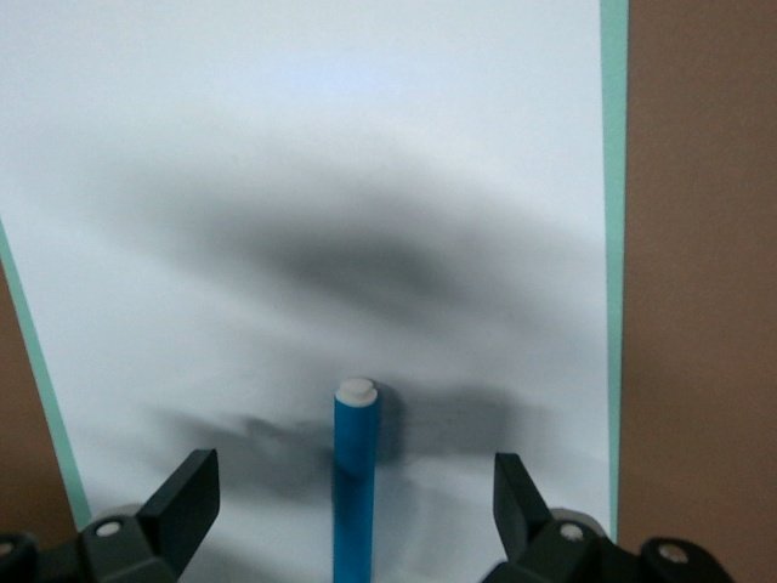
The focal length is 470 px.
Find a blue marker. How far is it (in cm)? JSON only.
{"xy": [357, 406], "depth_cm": 16.8}
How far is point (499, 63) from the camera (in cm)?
15.1
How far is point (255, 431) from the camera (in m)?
0.18
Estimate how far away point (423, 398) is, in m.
0.18
